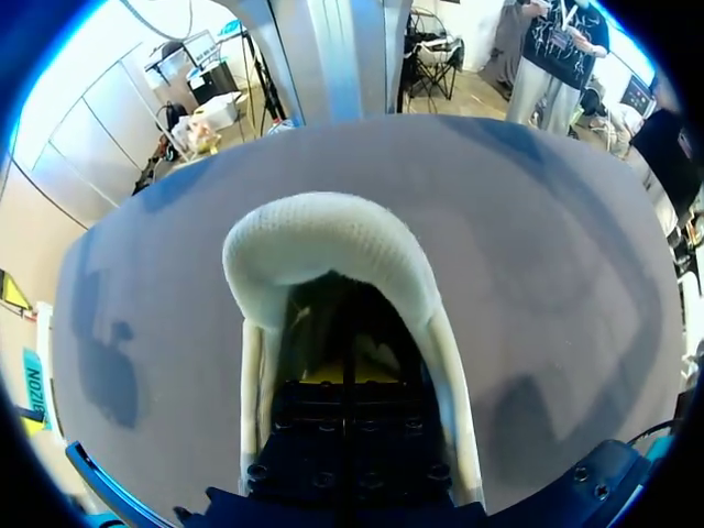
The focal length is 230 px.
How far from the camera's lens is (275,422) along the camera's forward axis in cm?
6.3

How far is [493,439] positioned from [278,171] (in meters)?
0.297

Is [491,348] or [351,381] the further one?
[491,348]

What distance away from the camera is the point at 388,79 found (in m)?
0.447

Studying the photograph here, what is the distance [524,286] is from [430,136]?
176 millimetres

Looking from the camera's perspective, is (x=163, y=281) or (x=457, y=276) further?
(x=163, y=281)

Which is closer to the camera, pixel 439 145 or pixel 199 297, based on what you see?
pixel 199 297

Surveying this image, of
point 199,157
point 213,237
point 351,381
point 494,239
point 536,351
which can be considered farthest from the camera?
point 199,157

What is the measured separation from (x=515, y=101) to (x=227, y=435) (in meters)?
1.633

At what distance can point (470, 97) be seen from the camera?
148.7cm

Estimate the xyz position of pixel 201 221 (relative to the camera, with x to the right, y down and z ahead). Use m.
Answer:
(-0.150, -0.048, 0.198)

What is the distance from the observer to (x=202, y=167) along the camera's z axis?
0.232 meters

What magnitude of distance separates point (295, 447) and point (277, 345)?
0.034 m

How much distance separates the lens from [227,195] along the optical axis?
20.6cm

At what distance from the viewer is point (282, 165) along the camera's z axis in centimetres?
21.2

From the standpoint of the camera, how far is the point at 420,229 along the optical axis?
0.562ft

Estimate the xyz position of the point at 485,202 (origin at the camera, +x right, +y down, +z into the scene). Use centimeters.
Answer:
(12.0, -5.9, 17.5)

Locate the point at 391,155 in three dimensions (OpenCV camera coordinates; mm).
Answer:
(39, -109, 202)

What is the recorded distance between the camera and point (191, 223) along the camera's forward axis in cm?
19.9

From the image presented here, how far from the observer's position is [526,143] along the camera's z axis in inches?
8.02

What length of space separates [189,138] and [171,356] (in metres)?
2.032

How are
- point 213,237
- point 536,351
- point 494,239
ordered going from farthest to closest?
point 213,237 → point 494,239 → point 536,351

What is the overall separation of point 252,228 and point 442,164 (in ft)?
0.686
